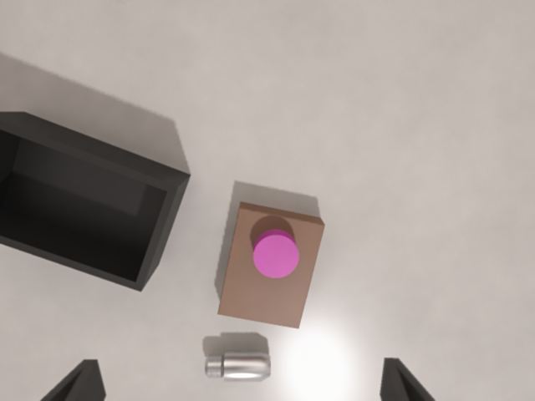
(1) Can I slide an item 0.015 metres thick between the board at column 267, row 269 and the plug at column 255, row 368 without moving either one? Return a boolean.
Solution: True
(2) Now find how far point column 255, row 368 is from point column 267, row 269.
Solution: 0.079 metres.
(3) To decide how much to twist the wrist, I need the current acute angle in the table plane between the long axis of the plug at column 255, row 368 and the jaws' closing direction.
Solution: 2°.
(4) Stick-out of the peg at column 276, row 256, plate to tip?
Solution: 0.012 metres.
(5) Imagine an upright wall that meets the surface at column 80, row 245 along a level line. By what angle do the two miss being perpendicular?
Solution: 90°.
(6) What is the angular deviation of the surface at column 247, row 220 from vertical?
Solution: 90°.
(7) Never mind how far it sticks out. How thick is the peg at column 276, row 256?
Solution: 0.028 metres.
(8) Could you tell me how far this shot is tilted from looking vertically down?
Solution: 13°.
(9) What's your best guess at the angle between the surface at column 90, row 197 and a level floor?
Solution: 0°.
